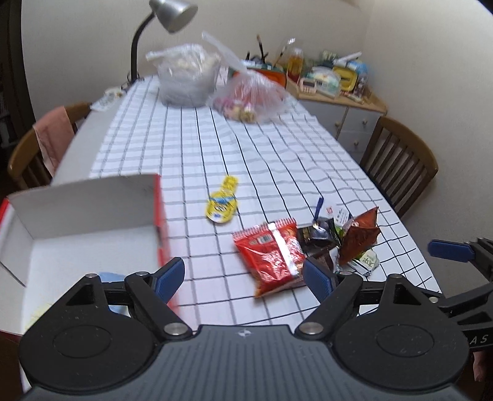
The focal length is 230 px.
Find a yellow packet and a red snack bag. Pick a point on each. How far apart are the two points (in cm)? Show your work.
Yellow packet: at (223, 204), depth ≈ 40.2 cm
Red snack bag: at (271, 250), depth ≈ 31.5 cm
Offset in the image plane ≈ 9.7 cm
Depth offset = 40.2 - 31.5 = 8.7 cm
Total distance = sqrt(offset in the image plane^2 + depth offset^2) = sqrt(9.7^2 + 8.7^2) = 13.0 cm
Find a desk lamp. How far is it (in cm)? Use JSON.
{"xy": [173, 15], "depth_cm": 52.1}
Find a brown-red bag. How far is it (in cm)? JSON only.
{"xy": [359, 236], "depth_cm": 32.3}
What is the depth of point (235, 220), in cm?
39.4
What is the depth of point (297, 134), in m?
0.64
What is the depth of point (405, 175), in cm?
91.4
